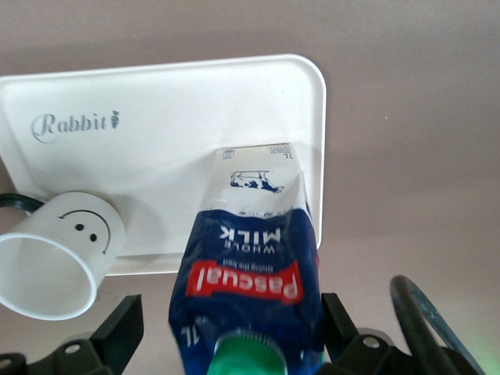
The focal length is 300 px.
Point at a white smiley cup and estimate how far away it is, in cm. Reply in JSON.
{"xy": [58, 255], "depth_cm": 29.7}
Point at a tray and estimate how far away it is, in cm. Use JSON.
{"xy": [127, 136], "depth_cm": 28.6}
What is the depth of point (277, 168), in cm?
23.4
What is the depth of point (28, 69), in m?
0.265
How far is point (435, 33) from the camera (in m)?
0.252
